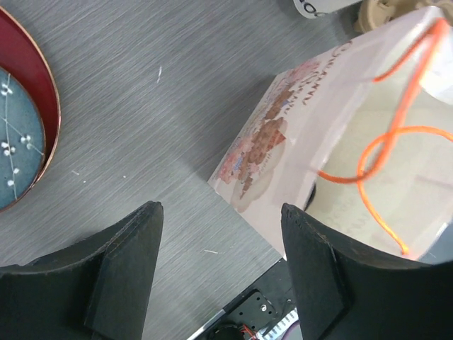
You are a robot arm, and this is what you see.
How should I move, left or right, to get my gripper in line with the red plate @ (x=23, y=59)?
Left.
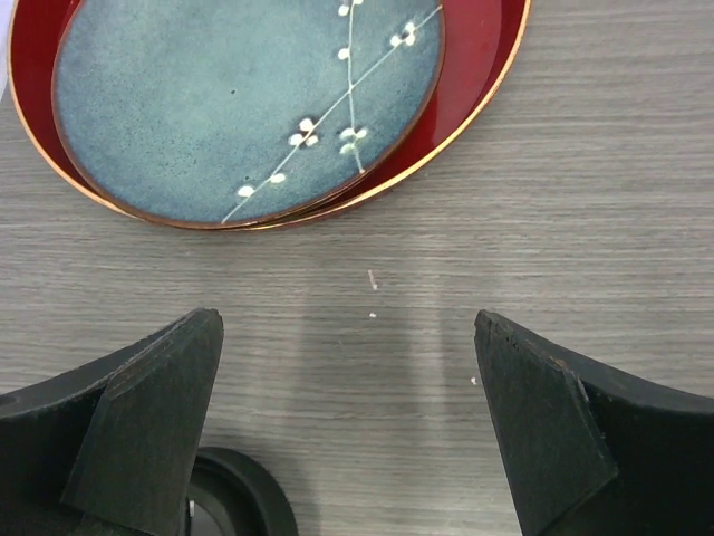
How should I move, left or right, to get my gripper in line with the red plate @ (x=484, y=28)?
Right.
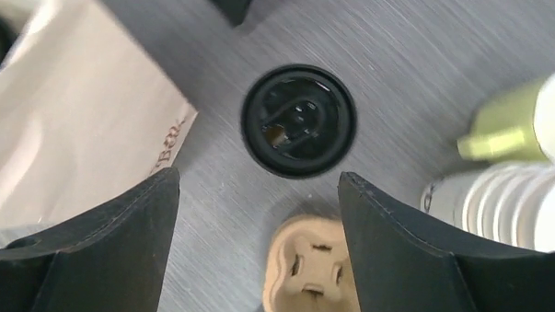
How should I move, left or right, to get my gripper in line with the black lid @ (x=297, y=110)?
Right.
